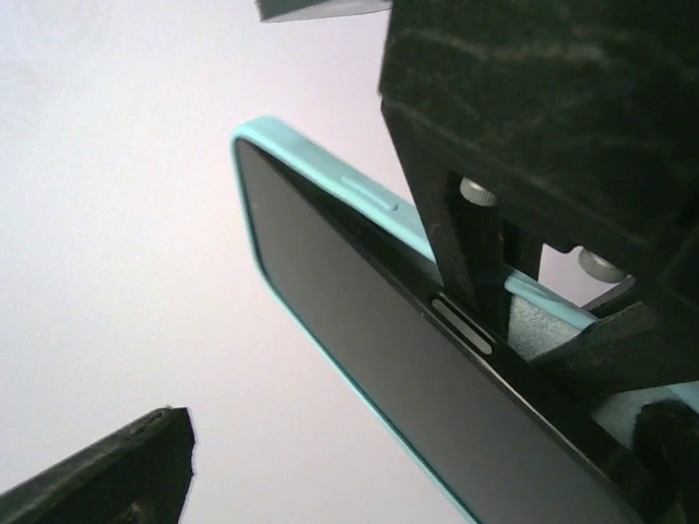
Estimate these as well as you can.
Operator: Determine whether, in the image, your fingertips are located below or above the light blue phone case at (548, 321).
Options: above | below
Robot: below
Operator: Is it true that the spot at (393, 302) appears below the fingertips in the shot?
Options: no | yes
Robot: no
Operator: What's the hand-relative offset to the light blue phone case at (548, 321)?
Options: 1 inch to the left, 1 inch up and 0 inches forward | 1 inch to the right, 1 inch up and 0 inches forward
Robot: 1 inch to the right, 1 inch up and 0 inches forward
